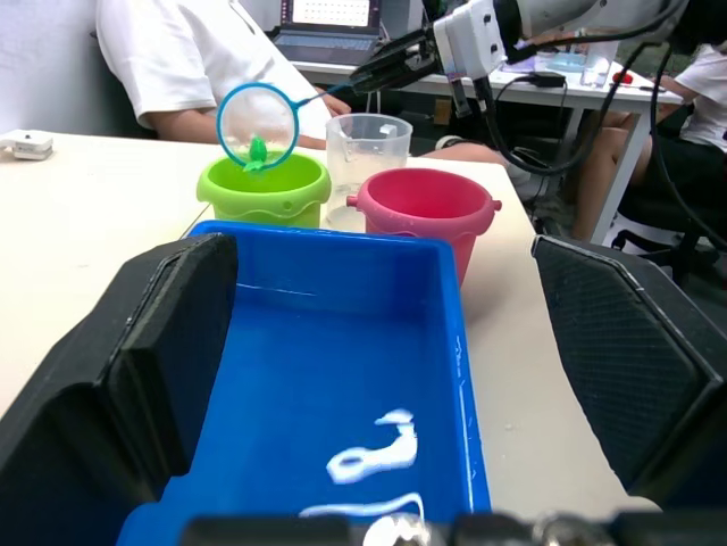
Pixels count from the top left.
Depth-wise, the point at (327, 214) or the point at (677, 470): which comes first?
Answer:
The point at (677, 470)
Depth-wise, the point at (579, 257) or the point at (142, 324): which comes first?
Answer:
The point at (142, 324)
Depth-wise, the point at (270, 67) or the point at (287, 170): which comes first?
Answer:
The point at (287, 170)
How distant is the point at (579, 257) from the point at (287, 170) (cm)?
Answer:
34.5 centimeters
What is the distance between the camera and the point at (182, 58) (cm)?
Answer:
81.8 centimeters
